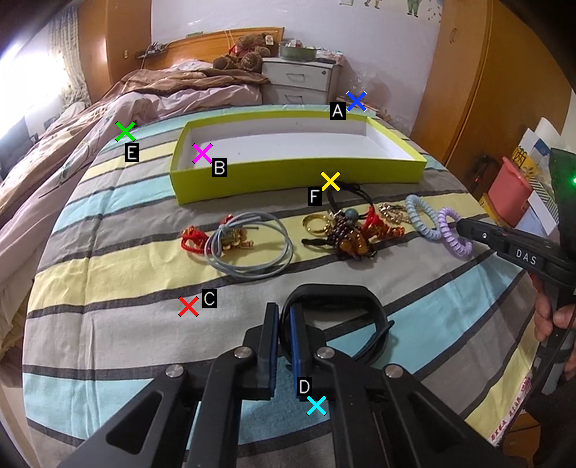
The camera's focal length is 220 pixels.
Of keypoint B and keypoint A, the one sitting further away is keypoint A.
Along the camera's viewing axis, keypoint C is 0.127 m out.
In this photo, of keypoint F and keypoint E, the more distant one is keypoint E.
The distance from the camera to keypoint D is 0.097 m.
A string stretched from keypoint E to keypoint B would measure 0.520 m.
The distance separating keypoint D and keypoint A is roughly 1.652 m.
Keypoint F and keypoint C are 0.166 m apart.
